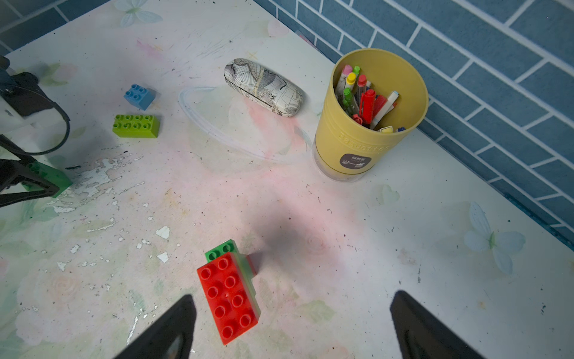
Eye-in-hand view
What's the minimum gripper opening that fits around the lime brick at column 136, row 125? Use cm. 3.7 centimetres
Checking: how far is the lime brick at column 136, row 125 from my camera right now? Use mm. 357 millimetres
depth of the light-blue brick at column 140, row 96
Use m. 0.378 metres
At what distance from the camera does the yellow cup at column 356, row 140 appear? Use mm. 243 millimetres
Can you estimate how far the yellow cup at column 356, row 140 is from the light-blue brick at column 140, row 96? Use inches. 15.7 inches
